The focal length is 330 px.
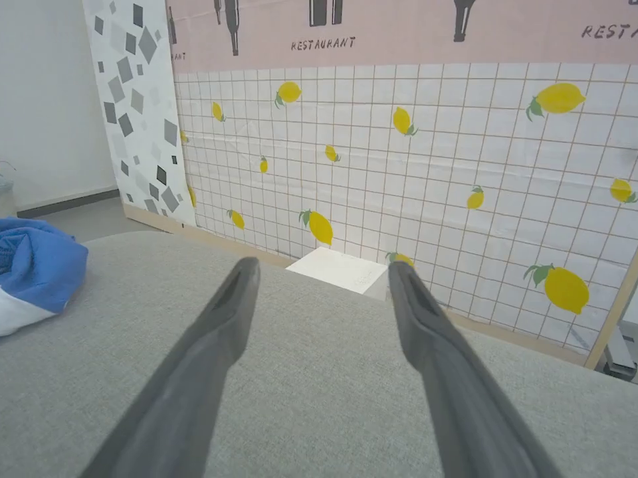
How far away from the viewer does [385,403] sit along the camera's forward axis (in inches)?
8.45

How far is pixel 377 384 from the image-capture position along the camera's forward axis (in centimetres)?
22.9

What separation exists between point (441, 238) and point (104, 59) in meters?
1.38

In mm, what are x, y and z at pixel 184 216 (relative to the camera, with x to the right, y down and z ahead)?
(-538, -89, 1307)

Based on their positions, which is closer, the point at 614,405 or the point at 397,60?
the point at 614,405

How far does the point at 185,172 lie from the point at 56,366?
1068 millimetres

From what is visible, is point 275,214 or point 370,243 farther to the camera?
point 275,214

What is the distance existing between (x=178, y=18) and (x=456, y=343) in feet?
3.97

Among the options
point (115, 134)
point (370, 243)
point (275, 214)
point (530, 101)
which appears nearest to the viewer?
point (530, 101)

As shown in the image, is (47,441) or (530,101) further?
(530,101)

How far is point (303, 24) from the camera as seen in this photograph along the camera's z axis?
2.516 feet

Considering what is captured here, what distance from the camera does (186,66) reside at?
100.7cm

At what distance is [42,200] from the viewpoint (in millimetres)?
1569

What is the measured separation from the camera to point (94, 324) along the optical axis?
0.917 feet

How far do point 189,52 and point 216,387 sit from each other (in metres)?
1.15

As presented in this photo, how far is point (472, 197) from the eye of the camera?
69.8cm

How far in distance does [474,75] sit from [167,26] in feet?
3.01

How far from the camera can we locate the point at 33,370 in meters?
0.23

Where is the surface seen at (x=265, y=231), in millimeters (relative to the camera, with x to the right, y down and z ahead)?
(-175, -25, 1082)

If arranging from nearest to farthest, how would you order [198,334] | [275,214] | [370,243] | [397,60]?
[198,334], [397,60], [370,243], [275,214]

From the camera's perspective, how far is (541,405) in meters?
0.22

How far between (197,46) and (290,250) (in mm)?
675

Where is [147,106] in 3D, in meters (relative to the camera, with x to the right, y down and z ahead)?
(-0.627, -0.485, 1.177)
